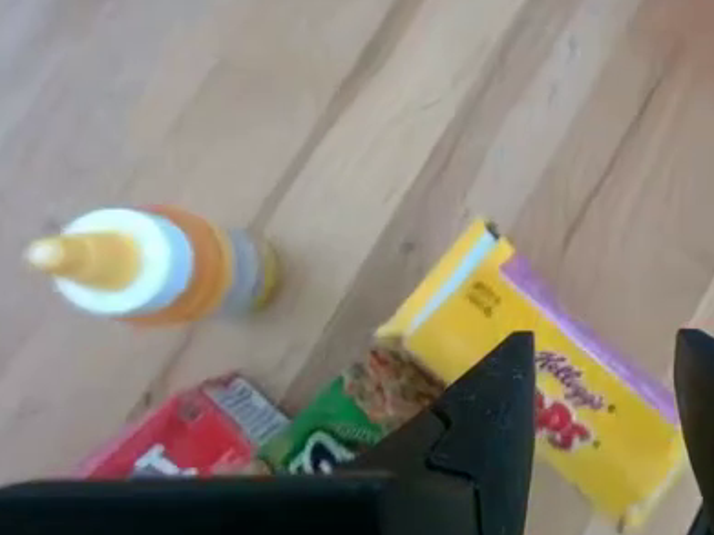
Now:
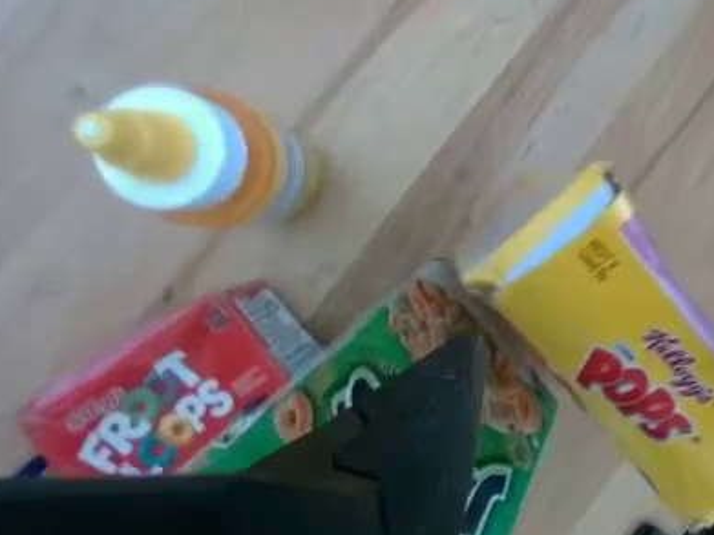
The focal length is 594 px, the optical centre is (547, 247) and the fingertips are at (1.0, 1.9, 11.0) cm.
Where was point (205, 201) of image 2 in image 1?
[157, 302]
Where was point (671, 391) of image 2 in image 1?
[566, 403]
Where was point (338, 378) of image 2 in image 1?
[295, 445]
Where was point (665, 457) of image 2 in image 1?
[574, 465]
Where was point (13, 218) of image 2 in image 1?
out of view
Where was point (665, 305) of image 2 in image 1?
[549, 329]
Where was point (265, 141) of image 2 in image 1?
[211, 242]
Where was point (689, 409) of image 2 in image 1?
[584, 417]
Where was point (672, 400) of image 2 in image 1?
[569, 411]
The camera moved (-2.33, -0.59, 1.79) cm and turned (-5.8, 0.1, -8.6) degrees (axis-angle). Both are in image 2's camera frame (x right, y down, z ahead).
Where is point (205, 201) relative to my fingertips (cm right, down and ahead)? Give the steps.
Match in image 1: (157, 302)
Lens distortion: small
With the camera's turn undone = (157, 302) rotated by (5.8, -0.1, 8.6) degrees = (156, 183)
Disparity in x = 156 − 205 = -49 px
Pixels from centre = 156 − 547 = -391 px
Depth = (focal length × move right − pixels from centre × move ahead) ÷ disparity = (594 × (-2.33) − (-391) × 1.79) ÷ (-49) = (-1384.02 − (-699.89)) ÷ (-49) = -684.13 ÷ (-49) = 14.0 cm
Right of the camera = (x − centre x) × depth ÷ focal length = (205 − 547) × 14.0 ÷ 594 = -8.1 cm
Down from the camera = (y − centre y) × depth ÷ focal length = (201 − 247) × 14.0 ÷ 594 = -1.1 cm
Offset = (right, down, depth) − fingertips = (-8.1, -1.1, 14.0) − (1.0, 1.9, 11.0) = (-9.1, -3.0, 3.0) cm
Would the fingertips close on that exact spot? no
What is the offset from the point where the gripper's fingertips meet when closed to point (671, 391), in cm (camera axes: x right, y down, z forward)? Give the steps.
Match in image 1: (566, 403)
Lens distortion: small
With the camera's turn undone = (566, 403) rotated by (5.8, -0.1, 8.6) degrees = (546, 341)
Disparity in x = 546 − 671 = -125 px
Pixels from centre = 546 − 547 = -1 px
Depth = (focal length × move right − pixels from centre × move ahead) ÷ disparity = (594 × (-2.33) − (-1) × 1.79) ÷ (-125) = (-1384.02 − (-1.79)) ÷ (-125) = -1382.23 ÷ (-125) = 11.1 cm
Right of the camera = (x − centre x) × depth ÷ focal length = (671 − 547) × 11.1 ÷ 594 = 2.3 cm
Down from the camera = (y − centre y) × depth ÷ focal length = (391 − 247) × 11.1 ÷ 594 = 2.7 cm
Offset = (right, down, depth) − fingertips = (2.3, 2.7, 11.1) − (1.0, 1.9, 11.0) = (1.3, 0.8, 0.1) cm
Would the fingertips close on that exact spot? yes
